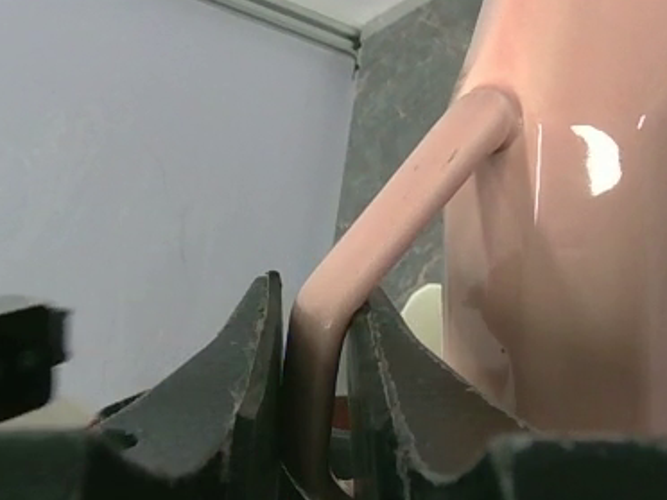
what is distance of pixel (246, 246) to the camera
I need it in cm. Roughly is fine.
91 centimetres

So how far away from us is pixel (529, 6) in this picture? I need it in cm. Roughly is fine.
13 centimetres

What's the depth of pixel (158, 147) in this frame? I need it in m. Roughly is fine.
0.86 metres

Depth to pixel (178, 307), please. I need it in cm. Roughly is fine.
86 centimetres

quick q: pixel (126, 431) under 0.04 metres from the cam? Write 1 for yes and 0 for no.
0

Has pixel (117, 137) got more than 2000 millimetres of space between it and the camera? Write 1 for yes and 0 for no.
0

